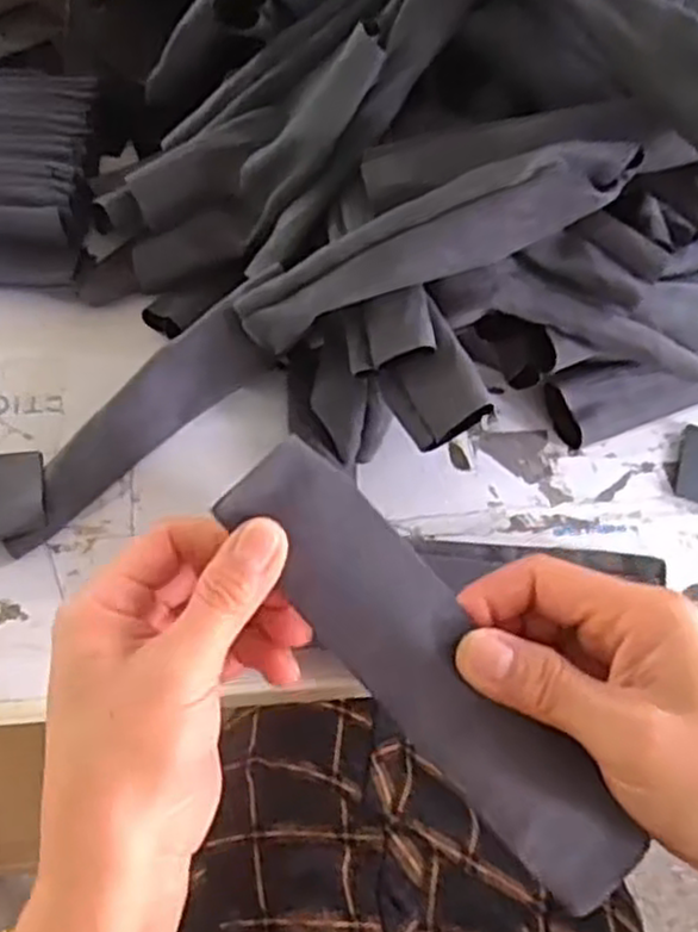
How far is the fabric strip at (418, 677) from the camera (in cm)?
29.7
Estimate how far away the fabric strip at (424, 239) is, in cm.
37.4
